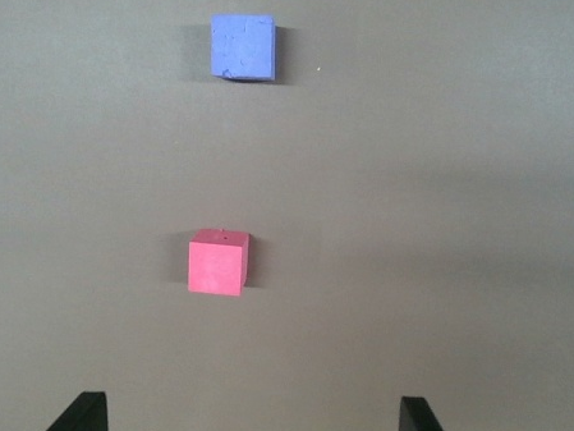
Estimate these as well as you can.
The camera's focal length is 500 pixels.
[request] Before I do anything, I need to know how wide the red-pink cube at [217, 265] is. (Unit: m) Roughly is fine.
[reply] 0.07 m.
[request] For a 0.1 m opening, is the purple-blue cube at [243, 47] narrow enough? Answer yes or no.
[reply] Yes.
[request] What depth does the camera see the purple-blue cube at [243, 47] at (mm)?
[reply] 496 mm.
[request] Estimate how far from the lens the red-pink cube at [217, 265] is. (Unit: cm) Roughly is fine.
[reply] 56 cm.
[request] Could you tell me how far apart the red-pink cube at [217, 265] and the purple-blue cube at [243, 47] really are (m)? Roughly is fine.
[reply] 0.23 m.
